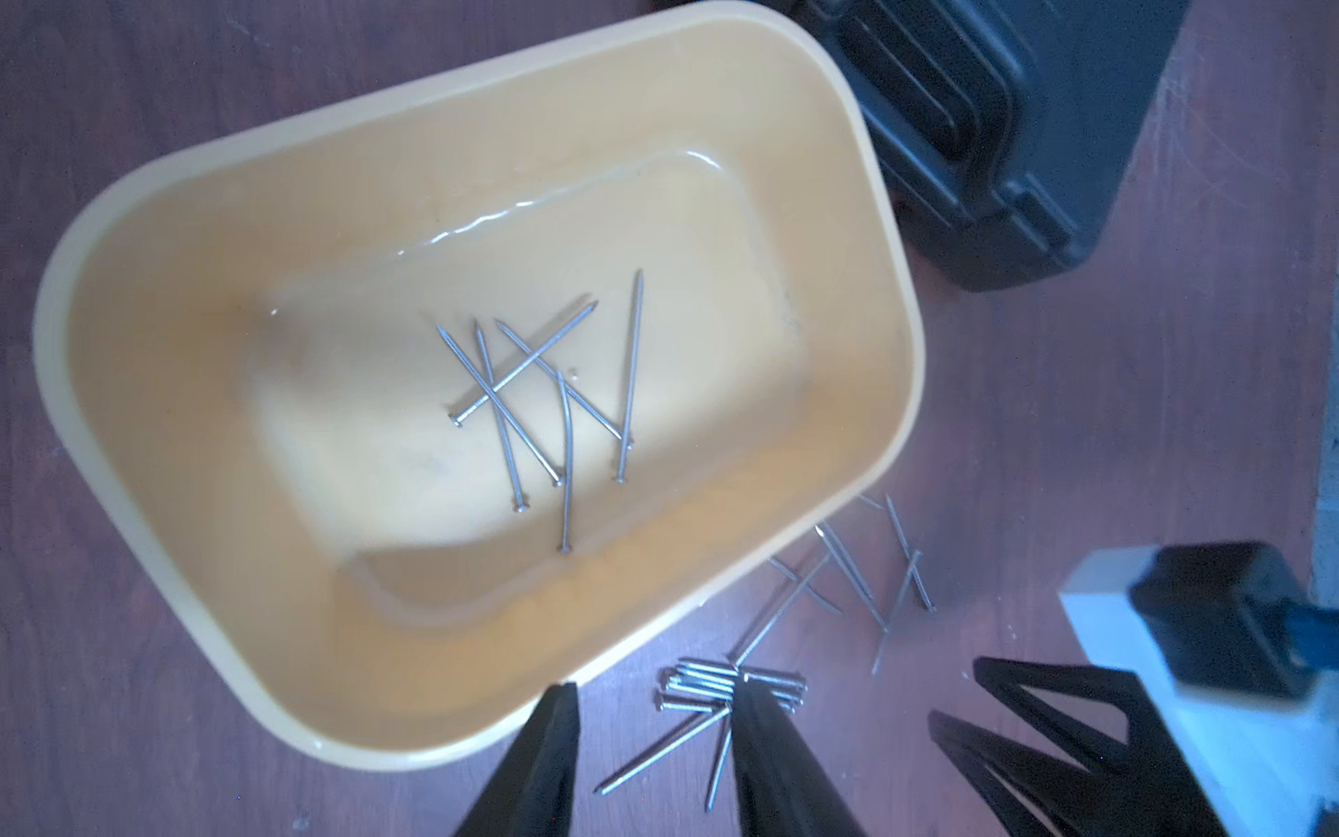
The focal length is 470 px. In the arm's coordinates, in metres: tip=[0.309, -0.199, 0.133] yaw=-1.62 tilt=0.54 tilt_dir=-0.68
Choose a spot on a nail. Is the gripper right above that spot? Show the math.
Nail: pixel (448, 338)
Where the gripper would land: (570, 544)
Error right in the picture ~ -0.047 m
Error up in the picture ~ 0.081 m
Picture right, in the arm's axes = (cos(yaw), sin(yaw)) = (cos(-1.62), sin(-1.62)) = (-0.049, -0.999)
Picture up, in the arm's axes = (-sin(yaw), cos(yaw)) = (0.999, -0.049)
Move = error right * picture right + error up * picture up = -0.047 * (-0.049, -0.999) + 0.081 * (0.999, -0.049) = (0.083, 0.043) m
New position = tip + move = (0.309, -0.199) + (0.083, 0.043) = (0.392, -0.156) m
Length of the move = sqrt(0.083**2 + 0.043**2) = 0.093 m
Lined up (within 0.02 m)? 0.093 >= 0.02, so no
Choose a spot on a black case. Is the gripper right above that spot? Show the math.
Black case: pixel (1001, 91)
Where the gripper would land: (570, 544)
Error right in the picture ~ 0.173 m
Error up in the picture ~ 0.179 m
Picture right, in the arm's axes = (cos(yaw), sin(yaw)) = (cos(-1.62), sin(-1.62)) = (-0.049, -0.999)
Picture up, in the arm's axes = (-sin(yaw), cos(yaw)) = (0.999, -0.049)
Move = error right * picture right + error up * picture up = 0.173 * (-0.049, -0.999) + 0.179 * (0.999, -0.049) = (0.170, -0.182) m
New position = tip + move = (0.309, -0.199) + (0.170, -0.182) = (0.479, -0.381) m
Length of the move = sqrt(0.170**2 + (-0.182)**2) = 0.249 m
Lined up (within 0.02 m)? 0.249 >= 0.02, so no
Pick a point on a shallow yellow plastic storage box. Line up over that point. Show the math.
Shallow yellow plastic storage box: pixel (253, 381)
Where the gripper would land: (570, 544)
Error right in the picture ~ -0.111 m
Error up in the picture ~ 0.065 m
Picture right, in the arm's axes = (cos(yaw), sin(yaw)) = (cos(-1.62), sin(-1.62)) = (-0.049, -0.999)
Picture up, in the arm's axes = (-sin(yaw), cos(yaw)) = (0.999, -0.049)
Move = error right * picture right + error up * picture up = -0.111 * (-0.049, -0.999) + 0.065 * (0.999, -0.049) = (0.070, 0.108) m
New position = tip + move = (0.309, -0.199) + (0.070, 0.108) = (0.379, -0.091) m
Length of the move = sqrt(0.070**2 + 0.108**2) = 0.129 m
Lined up to begin with (within 0.02 m)? 0.129 >= 0.02, so no
